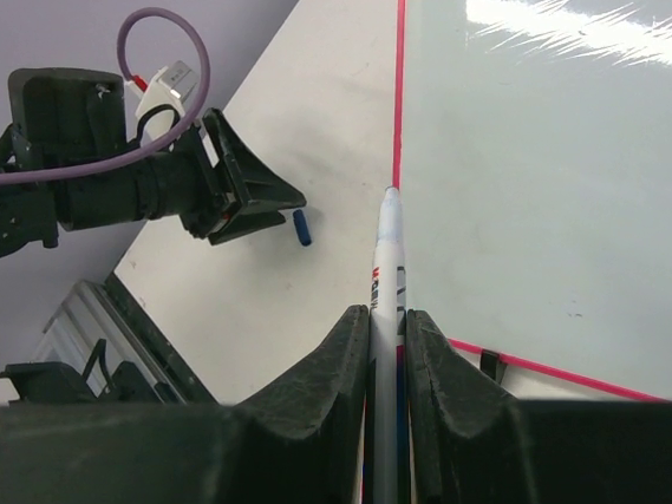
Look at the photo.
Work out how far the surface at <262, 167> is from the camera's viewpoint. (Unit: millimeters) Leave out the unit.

502

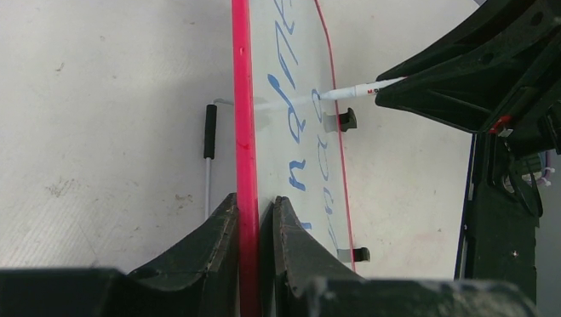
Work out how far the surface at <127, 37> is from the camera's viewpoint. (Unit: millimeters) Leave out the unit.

339

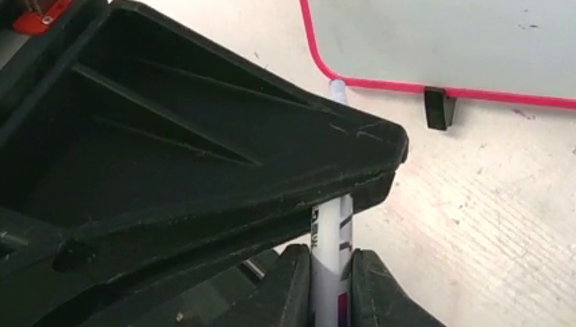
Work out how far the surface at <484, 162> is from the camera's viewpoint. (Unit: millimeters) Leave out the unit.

373

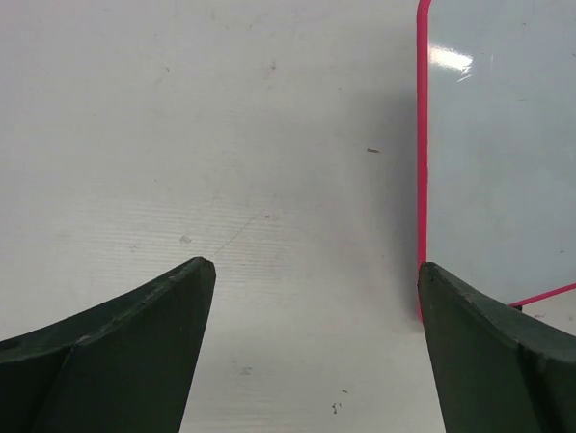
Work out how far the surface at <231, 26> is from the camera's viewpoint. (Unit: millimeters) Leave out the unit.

407

